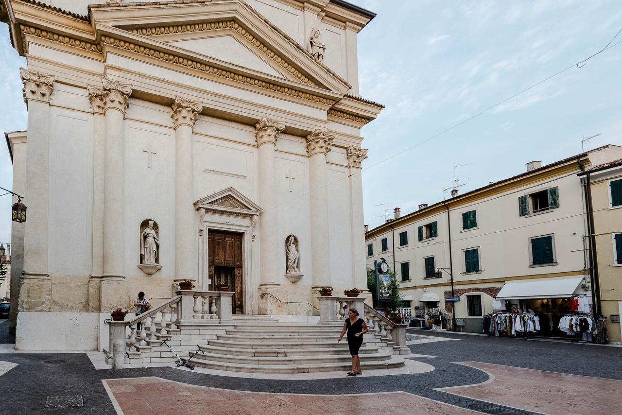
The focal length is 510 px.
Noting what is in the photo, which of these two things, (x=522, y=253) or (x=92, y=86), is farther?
(x=522, y=253)

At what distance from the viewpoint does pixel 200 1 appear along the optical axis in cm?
1919

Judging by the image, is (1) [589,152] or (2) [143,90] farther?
(1) [589,152]

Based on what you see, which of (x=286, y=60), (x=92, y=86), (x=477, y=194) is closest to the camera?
(x=92, y=86)

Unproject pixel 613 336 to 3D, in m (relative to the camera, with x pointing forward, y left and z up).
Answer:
(24.19, -14.47, -6.16)

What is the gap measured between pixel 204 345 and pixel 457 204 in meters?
25.7

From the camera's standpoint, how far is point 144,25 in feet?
59.1

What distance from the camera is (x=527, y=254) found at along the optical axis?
29.7 meters

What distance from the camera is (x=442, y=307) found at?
121ft

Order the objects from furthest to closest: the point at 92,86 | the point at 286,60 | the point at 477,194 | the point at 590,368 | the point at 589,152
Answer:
the point at 477,194 → the point at 589,152 → the point at 286,60 → the point at 92,86 → the point at 590,368

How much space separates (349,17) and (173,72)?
1101 centimetres

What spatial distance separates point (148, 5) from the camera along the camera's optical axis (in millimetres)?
17859

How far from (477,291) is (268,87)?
20.6m

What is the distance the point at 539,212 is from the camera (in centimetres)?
2894

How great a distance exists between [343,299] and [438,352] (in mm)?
4656

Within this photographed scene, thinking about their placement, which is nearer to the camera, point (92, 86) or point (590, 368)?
point (590, 368)

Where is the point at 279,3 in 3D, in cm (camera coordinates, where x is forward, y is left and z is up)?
(2370, 149, 954)

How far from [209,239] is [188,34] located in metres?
7.85

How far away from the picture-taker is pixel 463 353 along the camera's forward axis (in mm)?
18578

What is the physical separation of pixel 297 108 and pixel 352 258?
7.05 metres

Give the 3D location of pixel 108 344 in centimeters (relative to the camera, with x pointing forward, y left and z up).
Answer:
(1526, 611, -414)

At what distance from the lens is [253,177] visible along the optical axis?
20750 millimetres

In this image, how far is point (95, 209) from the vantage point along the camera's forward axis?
1681cm
